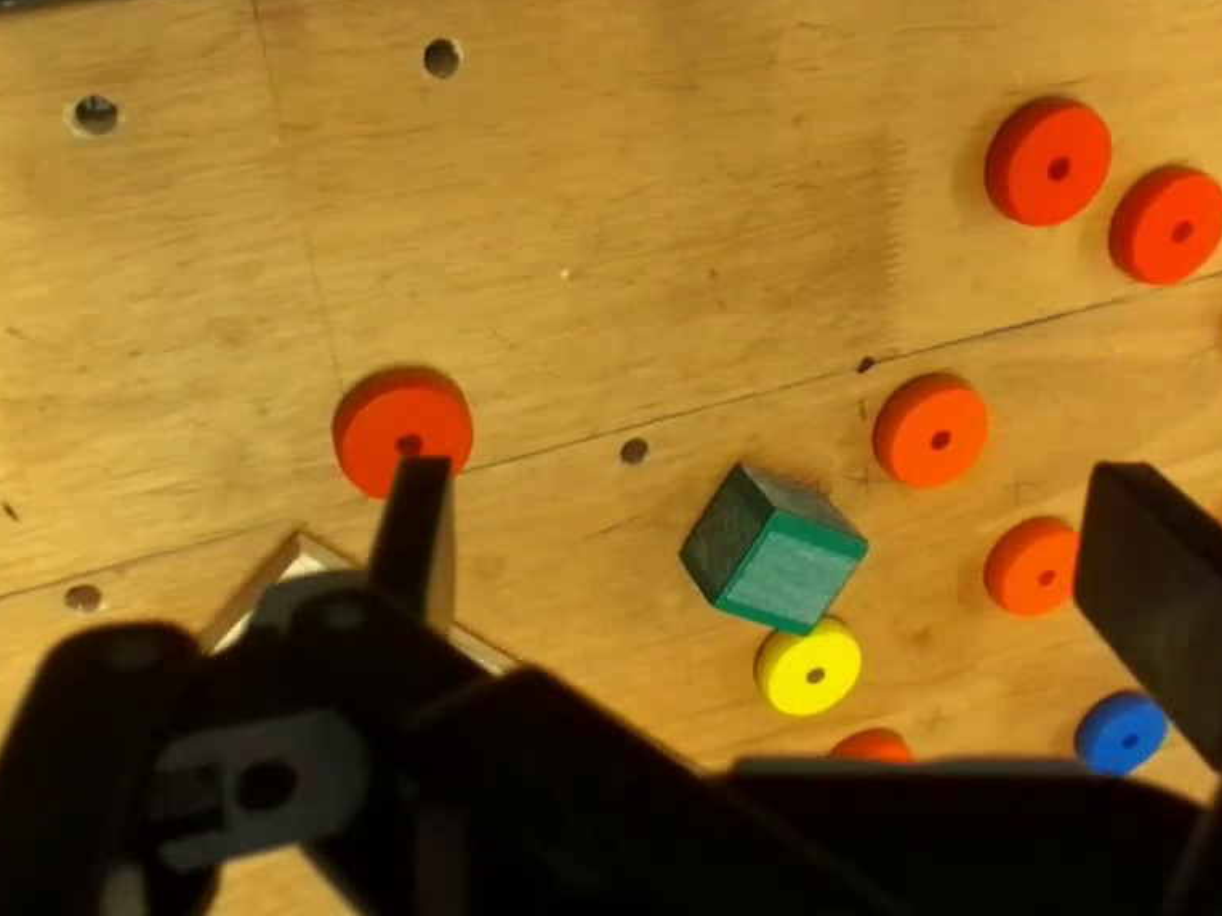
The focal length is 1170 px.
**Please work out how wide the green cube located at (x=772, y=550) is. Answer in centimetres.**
That'd be about 4.7 centimetres.

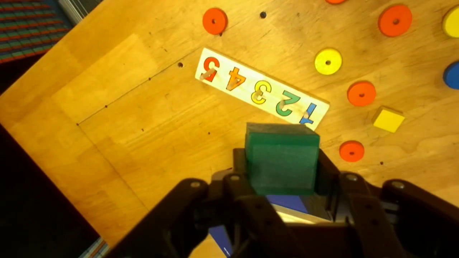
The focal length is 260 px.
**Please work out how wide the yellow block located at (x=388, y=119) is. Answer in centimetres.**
That'd be about 3.6 centimetres.

